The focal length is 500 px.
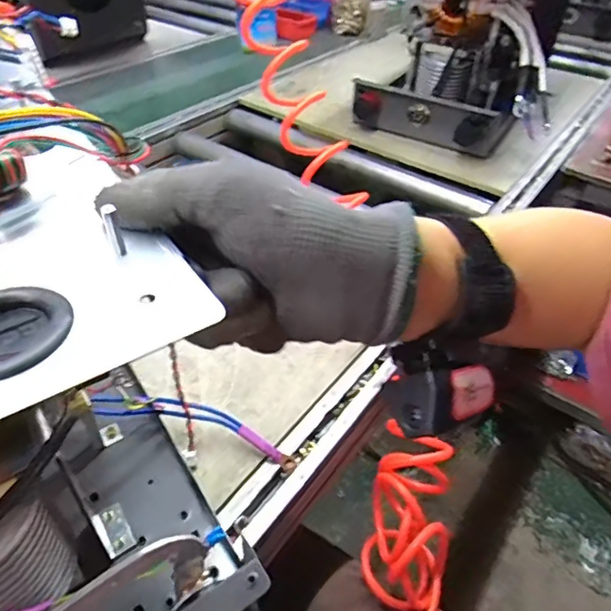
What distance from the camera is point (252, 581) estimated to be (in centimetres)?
30.5

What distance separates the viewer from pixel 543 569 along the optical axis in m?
1.06

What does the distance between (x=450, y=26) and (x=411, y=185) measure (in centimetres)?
27.8

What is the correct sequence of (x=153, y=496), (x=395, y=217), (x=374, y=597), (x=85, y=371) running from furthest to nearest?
1. (x=374, y=597)
2. (x=153, y=496)
3. (x=395, y=217)
4. (x=85, y=371)

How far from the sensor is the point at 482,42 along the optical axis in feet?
2.96

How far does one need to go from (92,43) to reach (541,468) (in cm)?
150.5

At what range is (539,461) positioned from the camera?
1.26 metres

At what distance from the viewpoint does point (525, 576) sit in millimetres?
1046

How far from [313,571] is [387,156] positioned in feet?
2.21

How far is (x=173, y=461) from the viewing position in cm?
44.8

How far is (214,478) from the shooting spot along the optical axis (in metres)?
0.45

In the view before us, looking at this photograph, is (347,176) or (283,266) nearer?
(283,266)

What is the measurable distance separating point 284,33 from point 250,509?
1.29 m

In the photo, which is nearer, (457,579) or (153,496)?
(153,496)

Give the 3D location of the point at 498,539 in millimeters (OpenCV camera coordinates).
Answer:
(445, 536, 1203)

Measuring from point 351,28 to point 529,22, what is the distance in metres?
0.73

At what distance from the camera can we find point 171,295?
180 mm

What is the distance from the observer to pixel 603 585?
1049 mm

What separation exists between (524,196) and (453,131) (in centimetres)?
16.8

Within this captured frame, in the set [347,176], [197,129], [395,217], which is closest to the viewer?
[395,217]

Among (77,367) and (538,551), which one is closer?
(77,367)

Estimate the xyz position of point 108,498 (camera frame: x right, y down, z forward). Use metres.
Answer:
(-0.161, 0.156, 0.423)

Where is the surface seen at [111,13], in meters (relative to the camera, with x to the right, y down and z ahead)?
(-0.477, -0.718, 1.190)
